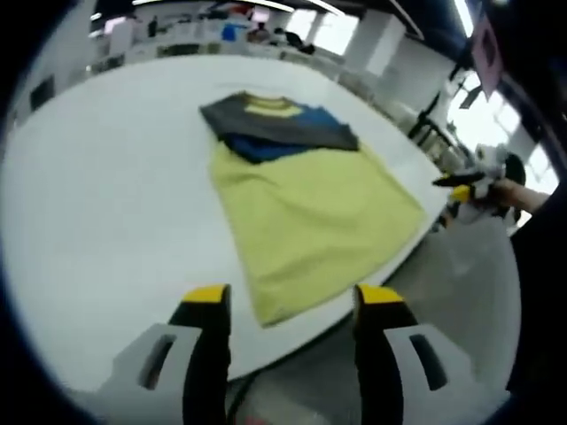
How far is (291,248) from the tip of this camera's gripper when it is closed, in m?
0.069

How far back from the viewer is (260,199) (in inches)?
8.52

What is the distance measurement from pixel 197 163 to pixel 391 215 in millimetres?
309

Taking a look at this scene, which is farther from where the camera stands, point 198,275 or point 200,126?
point 200,126

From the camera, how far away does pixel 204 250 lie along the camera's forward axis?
164mm

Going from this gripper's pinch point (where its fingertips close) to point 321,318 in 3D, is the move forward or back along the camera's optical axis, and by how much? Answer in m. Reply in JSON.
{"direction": "forward", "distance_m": 0.033}

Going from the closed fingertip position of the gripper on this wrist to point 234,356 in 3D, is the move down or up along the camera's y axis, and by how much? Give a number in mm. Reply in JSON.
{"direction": "down", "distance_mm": 72}

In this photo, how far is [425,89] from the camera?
2938 mm

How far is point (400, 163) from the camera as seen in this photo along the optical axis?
44.9 centimetres

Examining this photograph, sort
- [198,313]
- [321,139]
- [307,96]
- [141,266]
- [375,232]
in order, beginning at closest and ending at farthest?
[198,313] < [141,266] < [375,232] < [321,139] < [307,96]

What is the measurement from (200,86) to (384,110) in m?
4.997

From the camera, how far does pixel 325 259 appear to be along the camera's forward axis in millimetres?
198

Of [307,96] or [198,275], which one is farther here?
[307,96]

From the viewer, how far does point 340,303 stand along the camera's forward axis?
0.566 ft

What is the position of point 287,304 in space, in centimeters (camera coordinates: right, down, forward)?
(-0.3, 8.9, 15.7)

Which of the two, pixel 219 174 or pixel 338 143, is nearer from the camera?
pixel 219 174

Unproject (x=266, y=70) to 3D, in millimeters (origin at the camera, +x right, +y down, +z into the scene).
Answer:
(-106, -588, 652)

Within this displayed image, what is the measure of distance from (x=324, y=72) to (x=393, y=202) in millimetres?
2612

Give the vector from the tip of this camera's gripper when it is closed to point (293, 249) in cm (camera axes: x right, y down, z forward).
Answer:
(0.5, -0.7, 6.8)

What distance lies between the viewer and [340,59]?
2548mm

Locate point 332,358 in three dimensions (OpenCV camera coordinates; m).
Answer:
(0.040, 0.144, 0.134)

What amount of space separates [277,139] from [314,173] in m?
0.082

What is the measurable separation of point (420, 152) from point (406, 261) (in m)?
0.606

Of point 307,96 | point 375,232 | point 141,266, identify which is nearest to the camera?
point 141,266

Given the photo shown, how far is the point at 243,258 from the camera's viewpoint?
169 mm

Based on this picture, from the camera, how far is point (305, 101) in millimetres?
500

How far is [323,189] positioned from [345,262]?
110 mm
